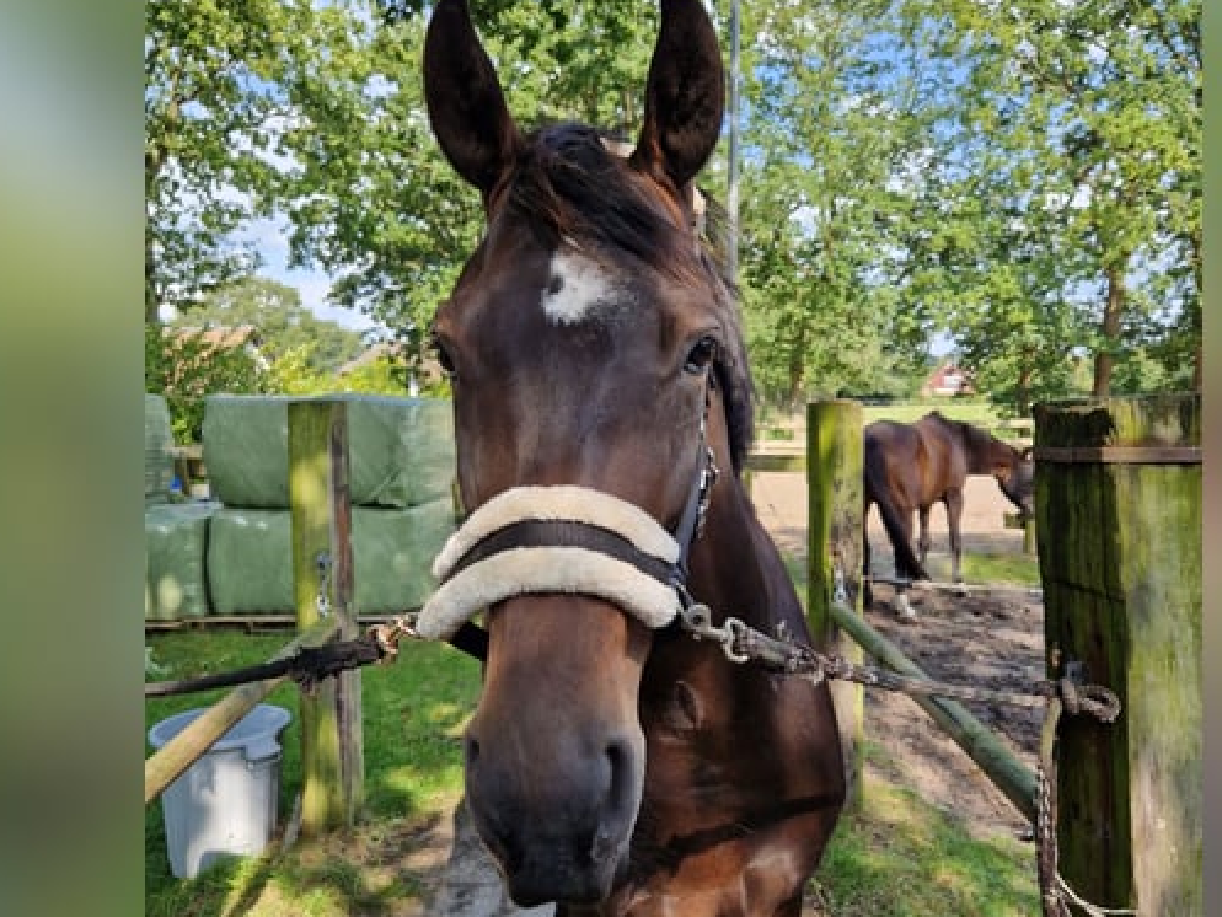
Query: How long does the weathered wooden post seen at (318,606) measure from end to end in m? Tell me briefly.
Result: Best guess, 1.3 meters.
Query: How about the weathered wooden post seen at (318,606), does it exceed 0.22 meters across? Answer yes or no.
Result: no
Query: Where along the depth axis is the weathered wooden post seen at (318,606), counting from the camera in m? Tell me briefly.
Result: 3.0 meters.
